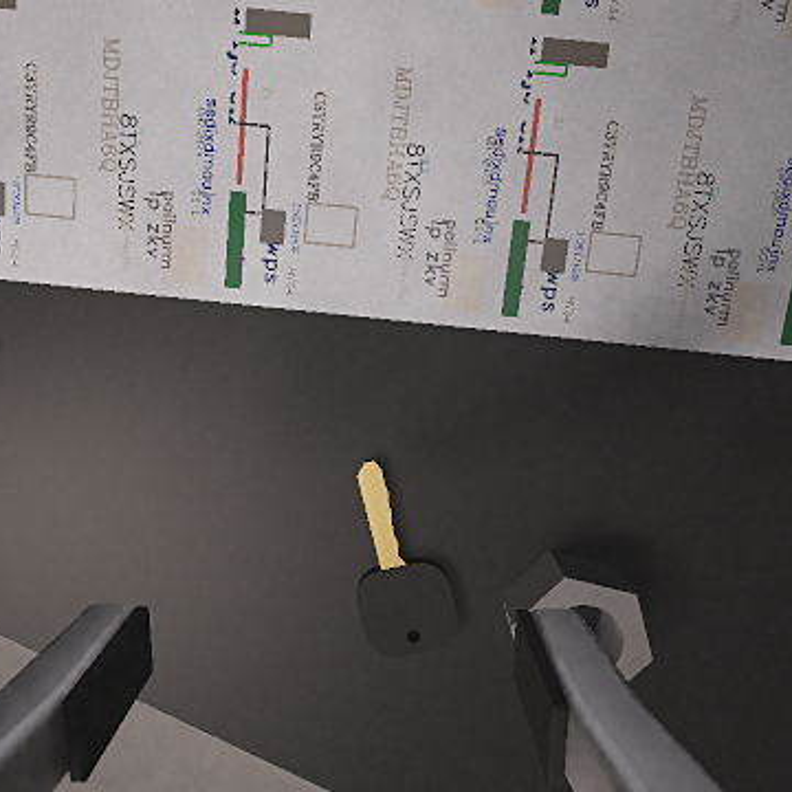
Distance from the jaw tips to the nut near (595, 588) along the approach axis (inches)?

1.7 in more.

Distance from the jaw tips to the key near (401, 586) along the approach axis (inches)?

2.2 in more.

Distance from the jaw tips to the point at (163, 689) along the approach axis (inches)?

2.4 in more.

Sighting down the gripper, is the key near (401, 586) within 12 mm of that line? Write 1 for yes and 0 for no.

0

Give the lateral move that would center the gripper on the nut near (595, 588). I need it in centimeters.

For the nut near (595, 588): 6.1 cm right.

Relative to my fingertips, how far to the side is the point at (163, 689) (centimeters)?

5.6 cm left, approximately.

